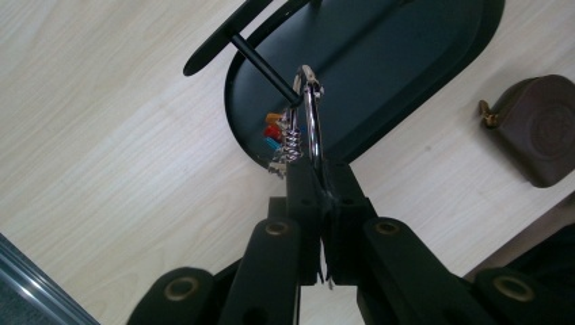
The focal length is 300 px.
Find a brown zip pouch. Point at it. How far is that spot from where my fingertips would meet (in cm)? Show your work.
Where the fingertips would meet: pixel (312, 182), depth ~ 11.4 cm
Brown zip pouch: pixel (528, 123), depth ~ 28.7 cm
Forward = object depth - fingertip depth = 28.7 - 11.4 = 17.3 cm
Right of the fingertips ~ 22.7 cm
Down from the fingertips ~ -4.6 cm
Distance = sqrt(forward**2 + right**2 + down**2) = sqrt(17.3**2 + 22.7**2 + (-4.6)**2) = 28.9 cm
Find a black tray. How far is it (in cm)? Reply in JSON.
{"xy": [384, 50], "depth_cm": 29.8}
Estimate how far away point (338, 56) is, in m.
0.297
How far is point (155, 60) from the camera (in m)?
0.290
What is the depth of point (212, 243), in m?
0.322
